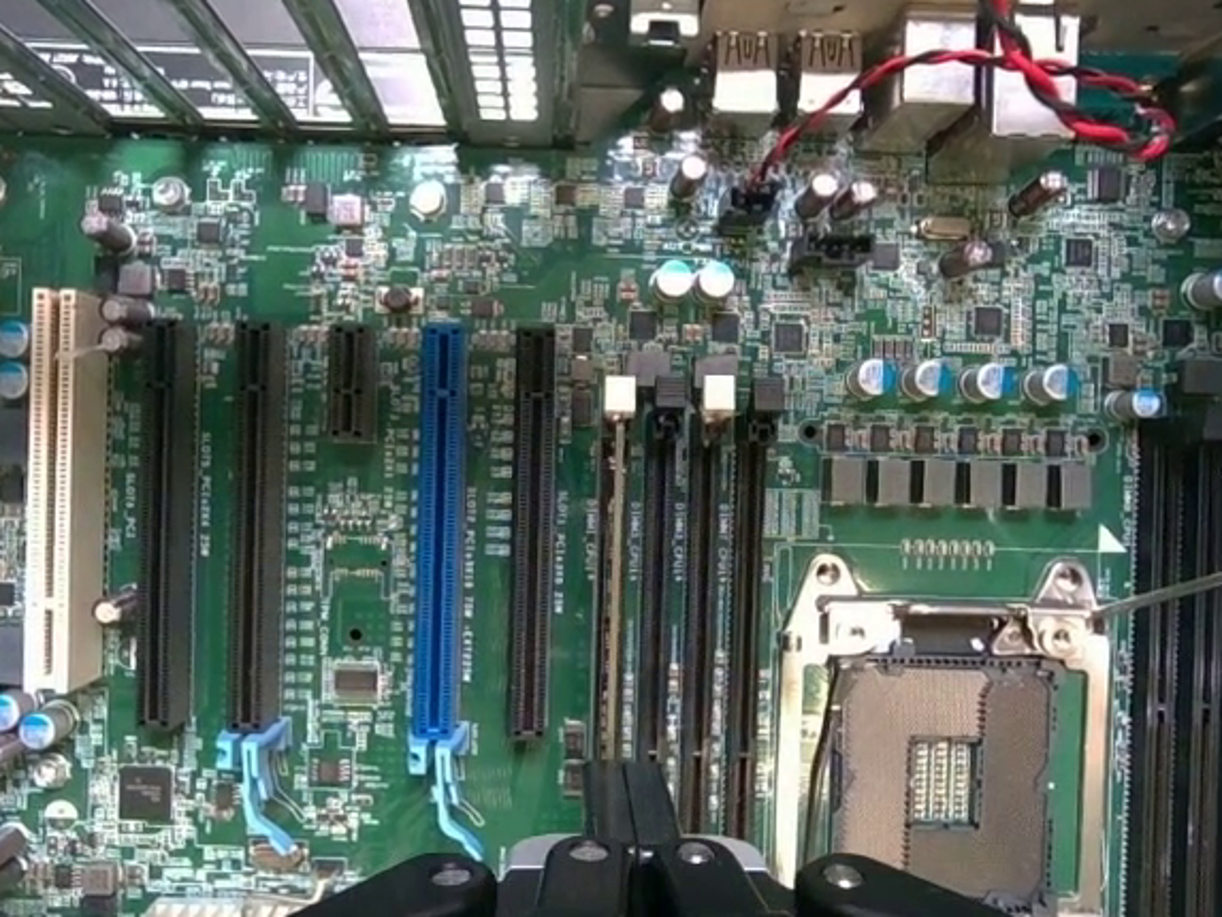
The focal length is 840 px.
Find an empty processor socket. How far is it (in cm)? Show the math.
Pixel: (943, 770)
Edge pixels: (832, 776), (1045, 786)
Apparent size = sqrt((1045 - 832)**2 + (786 - 776)**2) = 213 px
Physical size ~ 4.9 cm
Depth = focal length * physical size / apparent size = 840 * 4.9 / 213 = 19.3 cm
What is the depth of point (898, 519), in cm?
19.4
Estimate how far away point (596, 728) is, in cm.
19.3
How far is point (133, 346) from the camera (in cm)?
18.5
